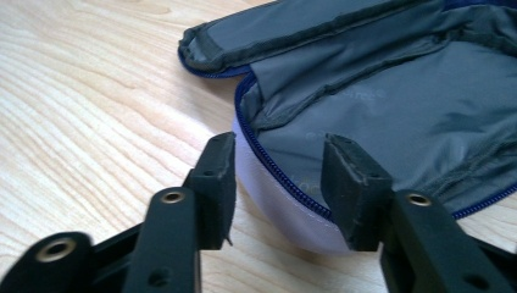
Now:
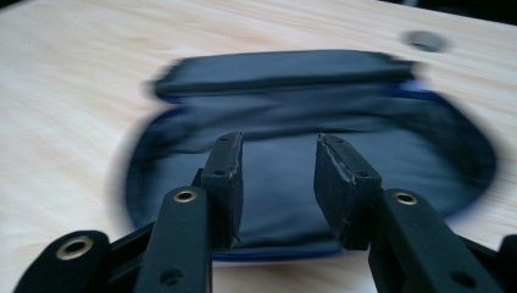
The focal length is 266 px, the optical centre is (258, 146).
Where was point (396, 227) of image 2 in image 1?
on the gripper
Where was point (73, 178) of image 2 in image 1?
[46, 173]
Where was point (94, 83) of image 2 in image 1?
[75, 54]
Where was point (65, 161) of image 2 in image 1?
[38, 151]
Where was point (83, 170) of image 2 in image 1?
[58, 162]
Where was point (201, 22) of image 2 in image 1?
out of view
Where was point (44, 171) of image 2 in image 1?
[13, 163]
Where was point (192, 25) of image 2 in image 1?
out of view
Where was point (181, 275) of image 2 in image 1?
on the gripper
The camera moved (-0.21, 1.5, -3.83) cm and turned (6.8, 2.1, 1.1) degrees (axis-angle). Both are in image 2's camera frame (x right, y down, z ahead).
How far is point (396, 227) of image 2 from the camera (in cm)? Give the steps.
Match in image 1: it moves with the camera, so can't triangulate
Depth by eye ≈ 6.2 cm
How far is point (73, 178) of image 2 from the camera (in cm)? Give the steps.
Match in image 1: (46, 173)
Lens distortion: small
Corrected for the turn = (46, 173) rotated by (-6.8, -2.1, -1.1) degrees = (26, 211)
Disparity in x = 26 - 73 = -47 px
Pixels from centre = 26 - 258 = -232 px
Depth = (focal length · move right - pixels from centre · move ahead) / disparity = (266 · (-0.21) - (-232) · (-3.83)) / (-47) = (-55.86 - 888.56) / (-47) = -944.42 / (-47) = 20.1 cm
